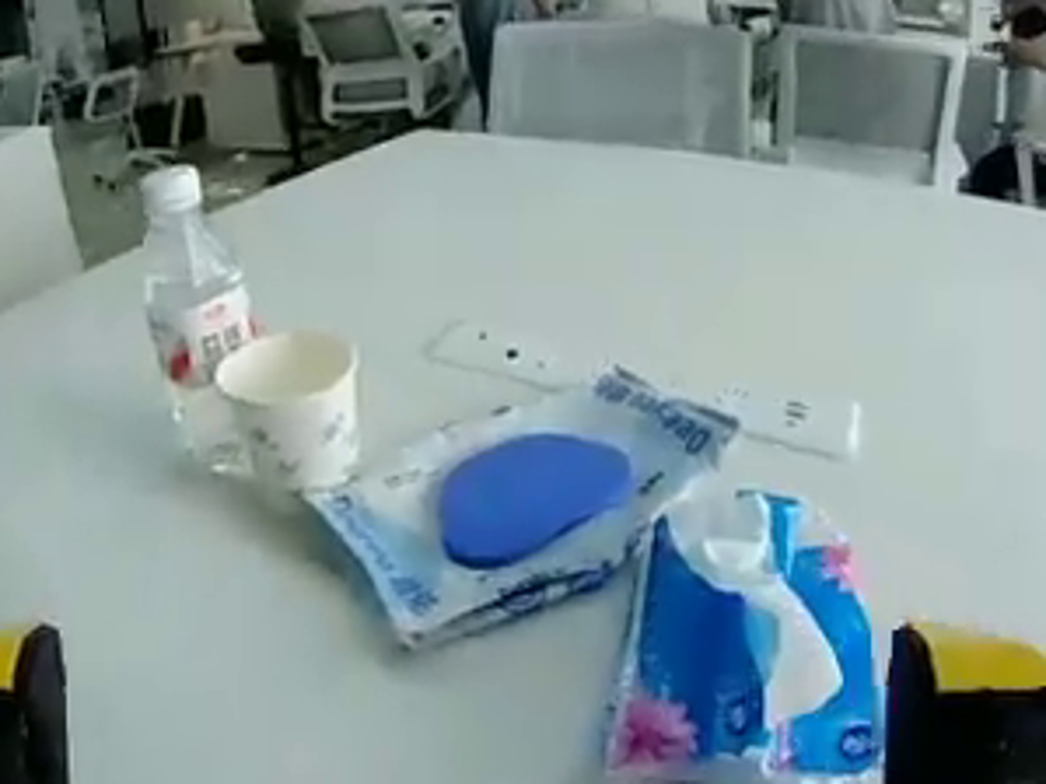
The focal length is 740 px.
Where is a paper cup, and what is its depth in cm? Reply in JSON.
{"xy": [292, 404], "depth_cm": 34.9}
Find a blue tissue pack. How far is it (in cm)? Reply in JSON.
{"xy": [757, 645], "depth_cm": 23.3}
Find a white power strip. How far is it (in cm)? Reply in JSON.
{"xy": [788, 421], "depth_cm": 42.6}
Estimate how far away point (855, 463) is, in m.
0.386
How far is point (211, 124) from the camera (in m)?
4.742
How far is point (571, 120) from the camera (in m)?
1.238
